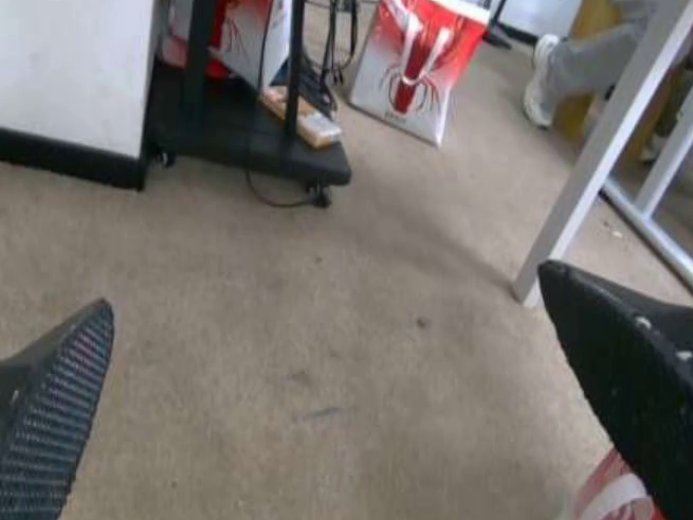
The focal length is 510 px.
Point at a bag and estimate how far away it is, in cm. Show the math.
Position in the image: (425, 33)
Edge pixels: (367, 37), (460, 73)
Span in pixels = √((460 - 367)² + (73 - 37)²) = 100 px
Physical span ≈ 26.0 cm
Distance = focal length · physical span / span in pixels = 510 · 26.0 / 100 = 132.6 cm
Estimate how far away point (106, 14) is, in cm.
76.1
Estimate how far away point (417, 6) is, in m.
1.34
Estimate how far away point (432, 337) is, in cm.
86.3
